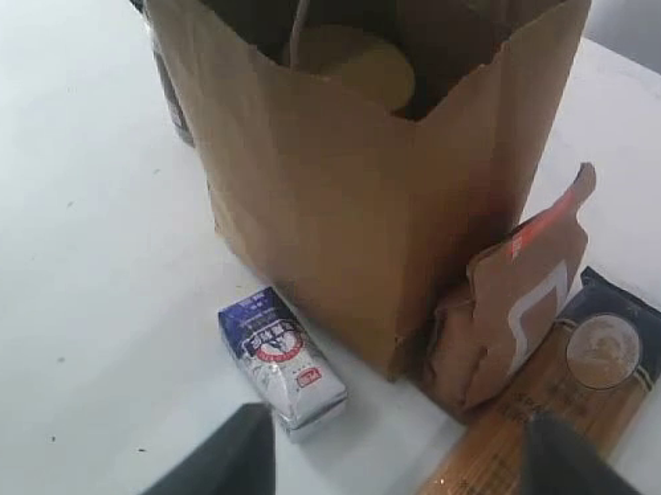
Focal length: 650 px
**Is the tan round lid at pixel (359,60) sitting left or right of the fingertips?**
Left

